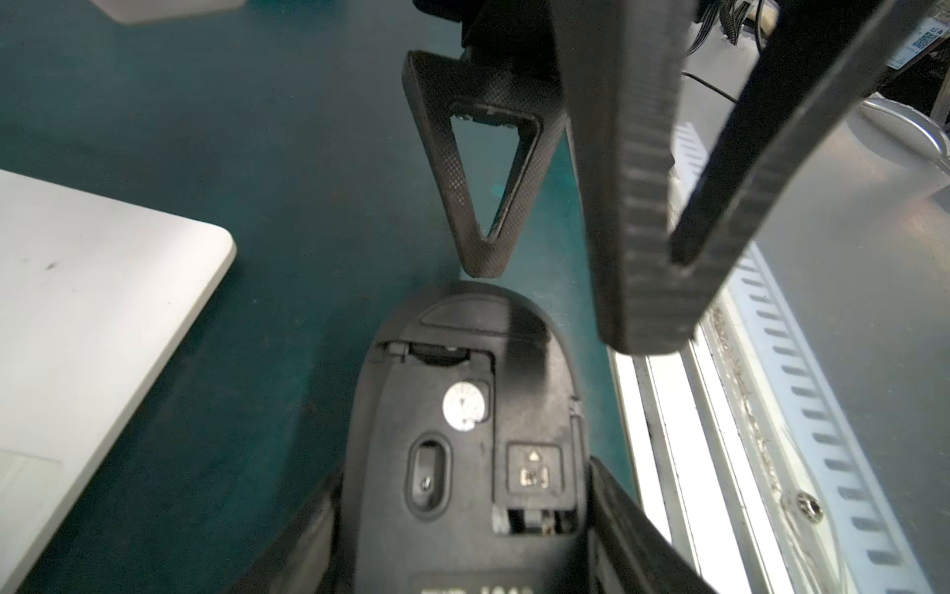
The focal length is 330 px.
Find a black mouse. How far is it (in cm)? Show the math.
Position in the image: (461, 411)
Edge pixels: (348, 437), (584, 438)
Apparent size = √((584 − 348)² + (438 − 437)²) = 236 px
True size ≈ 5.2 cm
Distance = focal length × true size ÷ apparent size = 330 × 5.2 ÷ 236 = 7.3 cm
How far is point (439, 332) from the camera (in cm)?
8.0
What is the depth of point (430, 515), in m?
0.07
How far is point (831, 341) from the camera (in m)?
0.21
